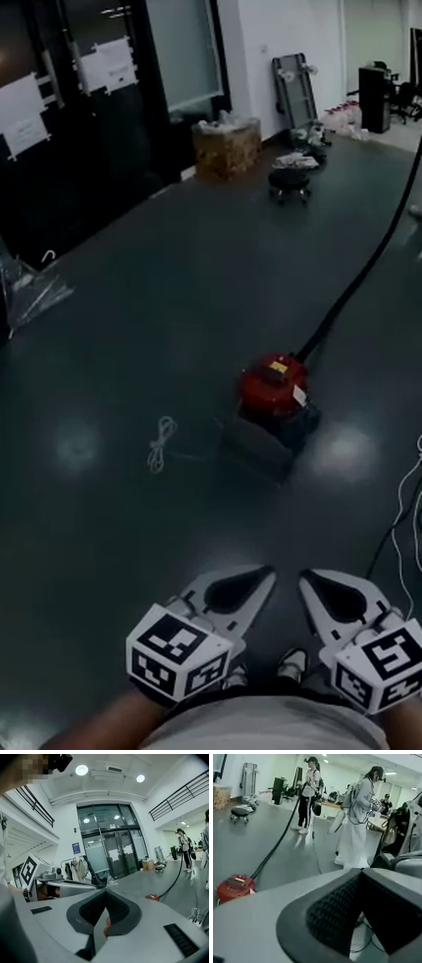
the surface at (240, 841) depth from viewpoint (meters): 2.3
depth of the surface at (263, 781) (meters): 4.8
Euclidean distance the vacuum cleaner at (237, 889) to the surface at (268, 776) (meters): 5.2
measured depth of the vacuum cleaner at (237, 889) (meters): 1.0
